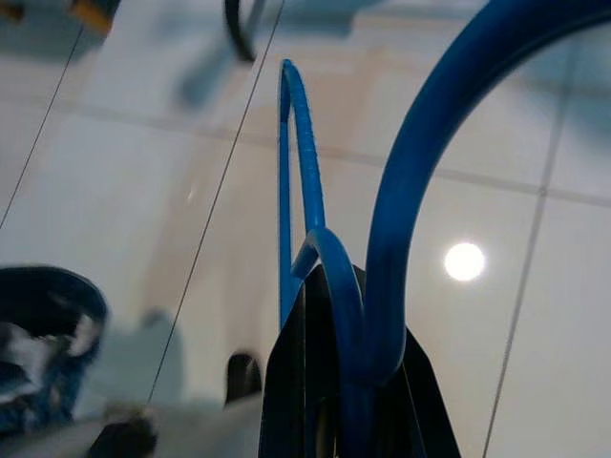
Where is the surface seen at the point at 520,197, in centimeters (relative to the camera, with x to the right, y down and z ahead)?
(34.9, -4.3, 62.7)

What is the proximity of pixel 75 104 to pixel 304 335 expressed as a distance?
1.069 metres

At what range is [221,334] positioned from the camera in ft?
2.251

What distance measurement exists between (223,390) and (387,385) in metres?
0.666

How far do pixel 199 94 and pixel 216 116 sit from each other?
8.0 centimetres

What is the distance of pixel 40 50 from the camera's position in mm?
1013

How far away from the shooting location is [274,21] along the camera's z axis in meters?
0.834

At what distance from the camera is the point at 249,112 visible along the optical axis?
79.9 cm

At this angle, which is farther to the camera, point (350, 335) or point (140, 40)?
point (140, 40)

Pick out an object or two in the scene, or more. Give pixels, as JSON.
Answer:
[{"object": "blue plastic hanger", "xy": [383, 239]}]

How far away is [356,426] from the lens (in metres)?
0.065

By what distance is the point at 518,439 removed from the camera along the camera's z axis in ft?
1.795

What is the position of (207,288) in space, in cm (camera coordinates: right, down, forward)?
(-18.4, 12.2, 73.1)

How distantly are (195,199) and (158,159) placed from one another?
0.143 metres

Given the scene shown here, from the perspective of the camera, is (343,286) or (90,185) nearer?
(343,286)

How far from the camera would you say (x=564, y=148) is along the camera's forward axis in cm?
62.9

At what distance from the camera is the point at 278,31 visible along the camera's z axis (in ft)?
2.708

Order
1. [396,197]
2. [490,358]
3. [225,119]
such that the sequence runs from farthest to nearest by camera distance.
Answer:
1. [225,119]
2. [490,358]
3. [396,197]
